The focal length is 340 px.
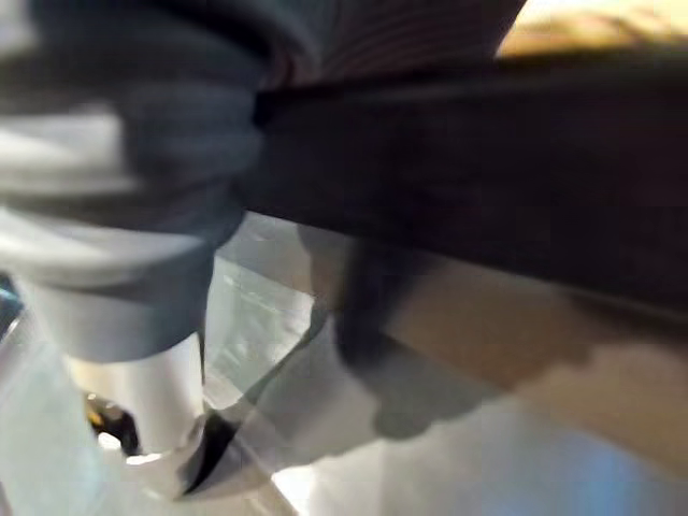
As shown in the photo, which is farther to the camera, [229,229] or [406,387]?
[406,387]

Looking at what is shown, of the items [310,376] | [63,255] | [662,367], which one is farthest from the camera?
[310,376]

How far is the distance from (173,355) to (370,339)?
57mm

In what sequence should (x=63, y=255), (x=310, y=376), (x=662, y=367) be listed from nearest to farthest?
(x=63, y=255), (x=662, y=367), (x=310, y=376)

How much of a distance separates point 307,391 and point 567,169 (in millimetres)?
90

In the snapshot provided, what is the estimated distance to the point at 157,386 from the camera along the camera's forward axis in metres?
0.072

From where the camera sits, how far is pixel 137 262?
0.054m

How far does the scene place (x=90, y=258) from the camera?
5.2cm

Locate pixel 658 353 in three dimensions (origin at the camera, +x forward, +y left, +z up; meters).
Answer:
(0.072, -0.071, -0.017)

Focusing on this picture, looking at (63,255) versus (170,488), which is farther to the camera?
(170,488)

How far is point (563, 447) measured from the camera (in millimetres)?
76

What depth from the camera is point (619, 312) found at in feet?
0.255

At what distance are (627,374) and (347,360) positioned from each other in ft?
0.221

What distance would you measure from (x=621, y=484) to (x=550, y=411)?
0.058 ft

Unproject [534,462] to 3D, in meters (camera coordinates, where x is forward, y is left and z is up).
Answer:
(0.079, -0.048, -0.044)

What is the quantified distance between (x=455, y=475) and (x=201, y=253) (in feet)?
0.273

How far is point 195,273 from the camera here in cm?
6.3

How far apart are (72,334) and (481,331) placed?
9.2 cm

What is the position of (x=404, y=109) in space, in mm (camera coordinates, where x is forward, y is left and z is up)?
(68, -15, 33)

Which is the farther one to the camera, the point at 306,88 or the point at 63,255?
the point at 306,88

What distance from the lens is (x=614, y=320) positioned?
78 millimetres

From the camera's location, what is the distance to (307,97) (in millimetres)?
76

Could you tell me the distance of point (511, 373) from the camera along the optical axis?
0.279 feet
